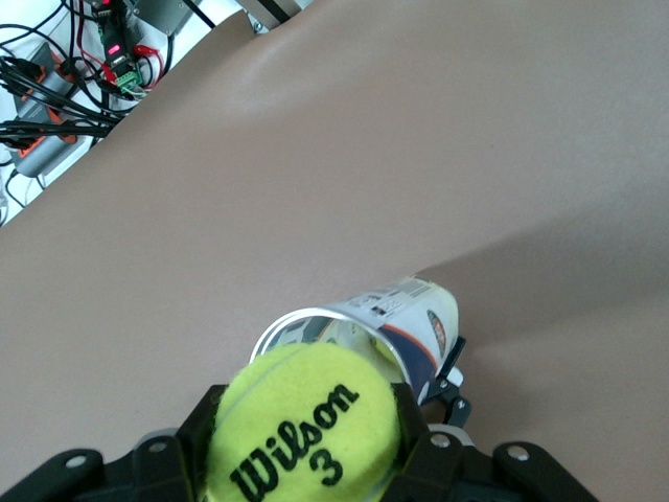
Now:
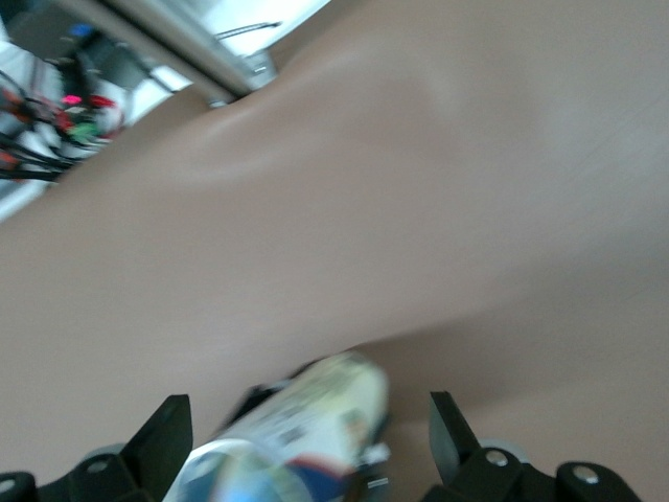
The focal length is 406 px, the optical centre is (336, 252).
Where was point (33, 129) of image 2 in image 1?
[80, 87]
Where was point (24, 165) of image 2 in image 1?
[75, 123]
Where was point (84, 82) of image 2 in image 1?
[125, 34]
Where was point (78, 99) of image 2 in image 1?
[121, 50]
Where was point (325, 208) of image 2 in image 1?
[383, 126]
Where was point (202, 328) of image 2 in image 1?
[258, 267]
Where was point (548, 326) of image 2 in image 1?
[645, 227]
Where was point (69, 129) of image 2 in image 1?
[113, 80]
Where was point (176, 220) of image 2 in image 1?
[225, 158]
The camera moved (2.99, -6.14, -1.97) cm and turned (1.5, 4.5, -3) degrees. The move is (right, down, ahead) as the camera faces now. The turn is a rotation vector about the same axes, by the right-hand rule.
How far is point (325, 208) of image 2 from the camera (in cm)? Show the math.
In image 1: (383, 126)
Lens distortion: small
Without the rotation = (383, 126) rotated by (-1.5, -4.5, 3) degrees = (357, 140)
Disparity in y = 140 − 208 = -68 px
Pixels from centre = 140 − 252 = -112 px
Depth = (focal length × move down − pixels from centre × move ahead) / disparity = (406 × (-6.14) − (-112) × (-1.97)) / (-68) = (-2492.84 − 220.64) / (-68) = -2713.48 / (-68) = 39.9 cm
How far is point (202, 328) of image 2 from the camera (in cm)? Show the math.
In image 1: (258, 267)
Lens distortion: small
Without the rotation = (258, 267) rotated by (-1.5, -4.5, 3) degrees = (223, 273)
Disparity in y = 273 − 328 = -55 px
Pixels from centre = 273 − 252 = 21 px
Depth = (focal length × move down − pixels from centre × move ahead) / disparity = (406 × (-6.14) − 21 × (-1.97)) / (-55) = (-2492.84 − (-41.37)) / (-55) = -2451.47 / (-55) = 44.6 cm
